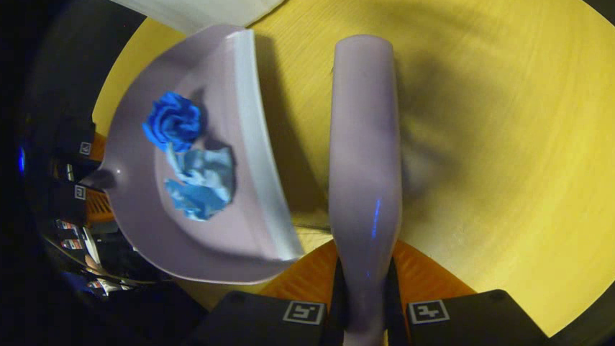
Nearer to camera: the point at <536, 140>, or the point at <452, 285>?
the point at <452, 285>
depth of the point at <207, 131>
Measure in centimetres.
20.7 cm
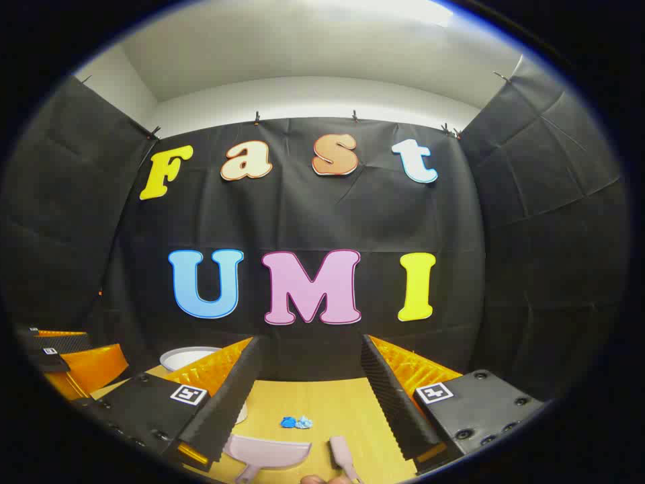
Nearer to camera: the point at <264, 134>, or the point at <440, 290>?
the point at <440, 290>
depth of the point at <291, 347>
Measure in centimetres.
67.5 cm
